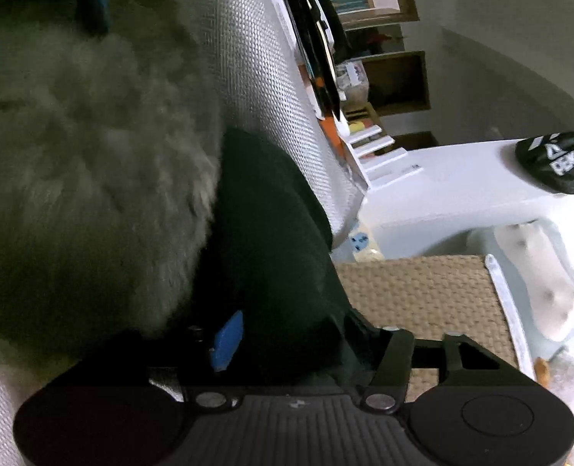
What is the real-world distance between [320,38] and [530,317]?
562mm

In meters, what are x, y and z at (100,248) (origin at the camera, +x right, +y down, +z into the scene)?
(-0.058, 0.004, 0.076)

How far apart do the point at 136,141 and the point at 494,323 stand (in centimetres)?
43.6

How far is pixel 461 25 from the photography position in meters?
1.76

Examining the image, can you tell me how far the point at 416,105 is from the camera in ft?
9.46

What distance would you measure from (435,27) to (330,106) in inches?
118.68

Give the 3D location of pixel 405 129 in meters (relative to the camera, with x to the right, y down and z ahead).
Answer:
(1.398, -1.254, 3.071)

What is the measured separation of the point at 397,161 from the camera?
0.57 metres

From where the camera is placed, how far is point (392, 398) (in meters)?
0.05

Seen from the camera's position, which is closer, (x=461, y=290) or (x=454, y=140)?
(x=461, y=290)

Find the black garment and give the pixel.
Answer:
(272, 254)

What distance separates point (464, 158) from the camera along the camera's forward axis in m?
0.57

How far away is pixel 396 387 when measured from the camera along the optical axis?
5.7cm

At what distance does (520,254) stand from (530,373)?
23.1 centimetres

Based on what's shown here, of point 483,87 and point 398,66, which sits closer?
point 483,87

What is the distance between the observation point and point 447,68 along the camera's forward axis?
2249 mm

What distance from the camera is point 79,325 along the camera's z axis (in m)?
0.07
